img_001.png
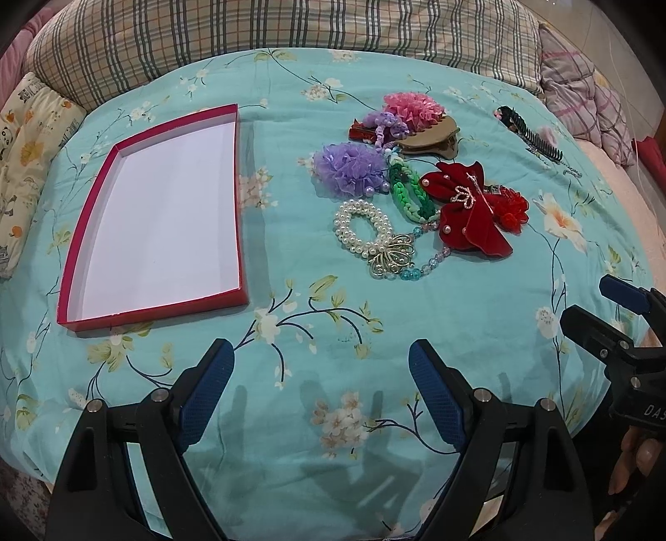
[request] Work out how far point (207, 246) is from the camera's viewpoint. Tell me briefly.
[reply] I'd estimate 219 mm.
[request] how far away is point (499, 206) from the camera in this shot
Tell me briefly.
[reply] Depth: 210 mm.
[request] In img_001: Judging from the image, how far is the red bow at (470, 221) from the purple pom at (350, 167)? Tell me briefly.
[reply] Straight line: 126 mm.
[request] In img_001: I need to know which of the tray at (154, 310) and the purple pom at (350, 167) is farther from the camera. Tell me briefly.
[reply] The purple pom sits farther back.
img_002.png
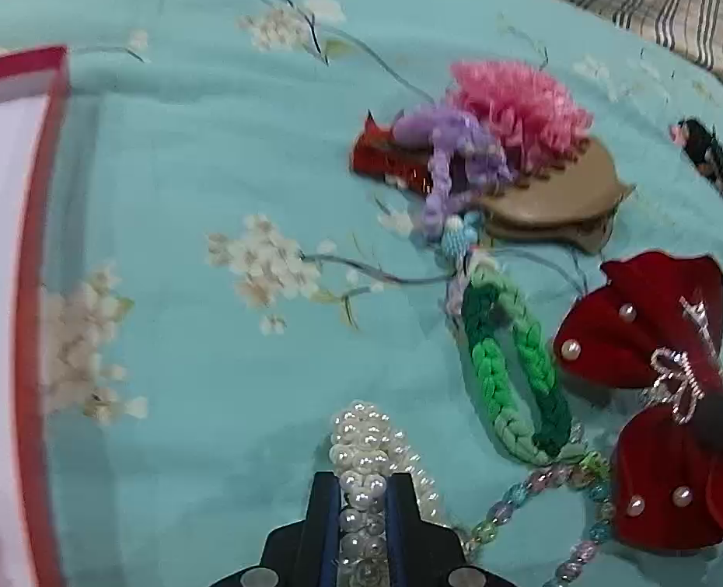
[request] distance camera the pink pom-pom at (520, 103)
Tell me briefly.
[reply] It's 236 mm away.
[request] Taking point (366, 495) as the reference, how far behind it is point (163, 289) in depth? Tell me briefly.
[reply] It's 45 mm deeper.
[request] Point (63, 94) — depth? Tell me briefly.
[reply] About 190 mm from the camera.
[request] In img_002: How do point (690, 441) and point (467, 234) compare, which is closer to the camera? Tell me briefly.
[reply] Point (690, 441) is in front.
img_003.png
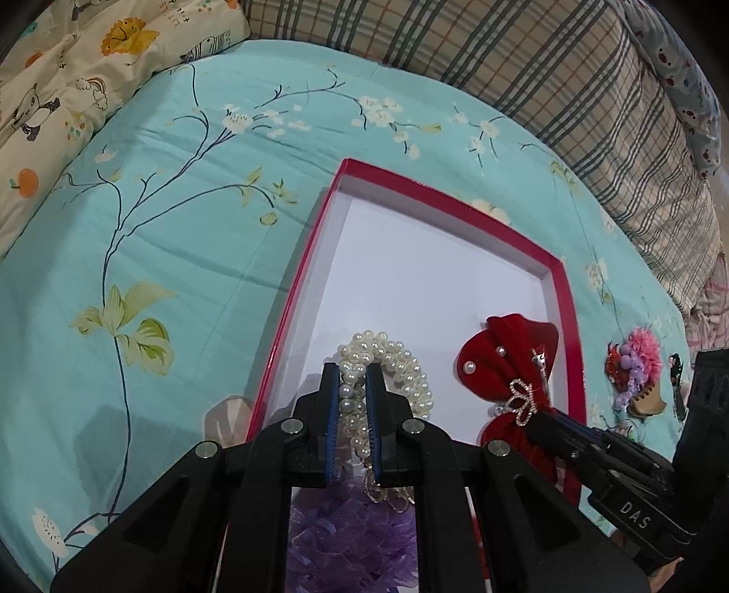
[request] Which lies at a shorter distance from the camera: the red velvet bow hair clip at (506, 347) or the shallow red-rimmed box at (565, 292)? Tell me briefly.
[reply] Pretty sure it's the red velvet bow hair clip.
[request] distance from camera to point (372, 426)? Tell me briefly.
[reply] Roughly 81 mm.
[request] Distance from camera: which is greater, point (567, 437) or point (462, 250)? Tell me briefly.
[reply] Point (462, 250) is further away.
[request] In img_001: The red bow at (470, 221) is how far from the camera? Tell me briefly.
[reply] Its depth is about 197 mm.
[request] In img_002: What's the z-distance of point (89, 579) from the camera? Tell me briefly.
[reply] Roughly 105 mm.
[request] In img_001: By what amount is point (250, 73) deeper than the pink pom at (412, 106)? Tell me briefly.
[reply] Depth difference is 53 mm.
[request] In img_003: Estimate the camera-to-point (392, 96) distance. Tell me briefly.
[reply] That's 233 mm.
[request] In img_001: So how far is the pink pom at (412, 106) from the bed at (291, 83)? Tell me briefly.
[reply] My estimate is 199 mm.
